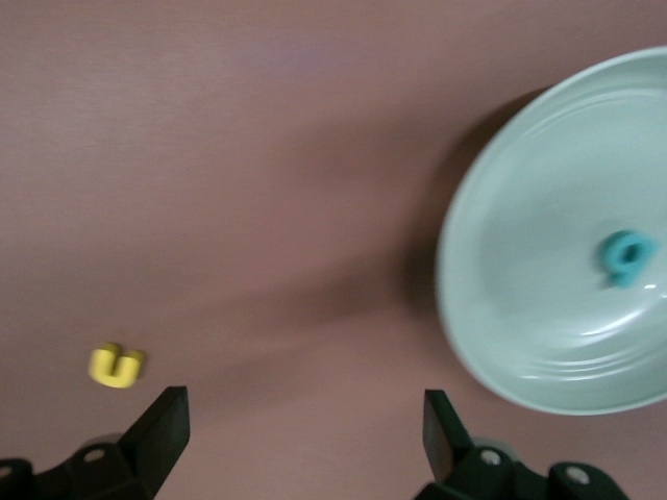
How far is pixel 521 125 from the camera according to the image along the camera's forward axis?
193mm

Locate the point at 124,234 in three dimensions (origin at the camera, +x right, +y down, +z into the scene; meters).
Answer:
(-0.115, -0.009, 0.217)

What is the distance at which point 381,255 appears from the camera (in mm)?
227

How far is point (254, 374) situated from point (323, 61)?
0.599ft

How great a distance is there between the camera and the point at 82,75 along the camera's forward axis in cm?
19.1

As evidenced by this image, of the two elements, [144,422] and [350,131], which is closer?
[144,422]

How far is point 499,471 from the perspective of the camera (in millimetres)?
99

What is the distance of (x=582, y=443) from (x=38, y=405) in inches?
14.24

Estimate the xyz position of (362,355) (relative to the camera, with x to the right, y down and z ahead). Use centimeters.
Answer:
(1.6, 6.4, 24.8)

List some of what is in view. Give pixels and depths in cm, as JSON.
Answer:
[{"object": "green plate", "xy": [521, 313], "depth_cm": 23.8}]

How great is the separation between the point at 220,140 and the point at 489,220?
0.147 metres

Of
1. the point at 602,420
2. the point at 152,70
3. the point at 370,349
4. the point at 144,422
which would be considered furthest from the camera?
the point at 602,420

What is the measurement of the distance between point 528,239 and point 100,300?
0.245 metres

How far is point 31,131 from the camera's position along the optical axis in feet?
0.651

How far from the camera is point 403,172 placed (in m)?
0.212

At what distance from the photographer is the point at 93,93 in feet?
0.636

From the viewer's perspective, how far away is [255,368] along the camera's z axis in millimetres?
248
